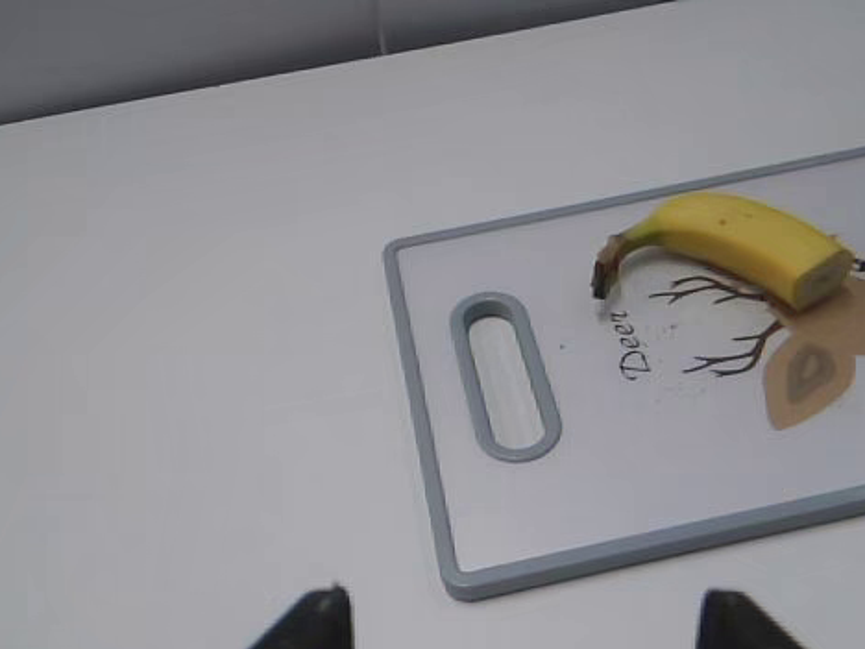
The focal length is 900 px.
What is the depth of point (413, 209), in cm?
53.8
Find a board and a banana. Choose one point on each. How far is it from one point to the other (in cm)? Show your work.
Board: pixel (675, 444), depth ≈ 40.9 cm
Banana: pixel (742, 235), depth ≈ 45.1 cm
Offset across the image ≈ 11.0 cm
Depth offset = 45.1 - 40.9 = 4.2 cm
Distance = √(offset across the image² + depth offset²) = √(11.0² + 4.2²) = 11.8 cm
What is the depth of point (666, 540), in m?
0.377
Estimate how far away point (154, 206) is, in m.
0.562
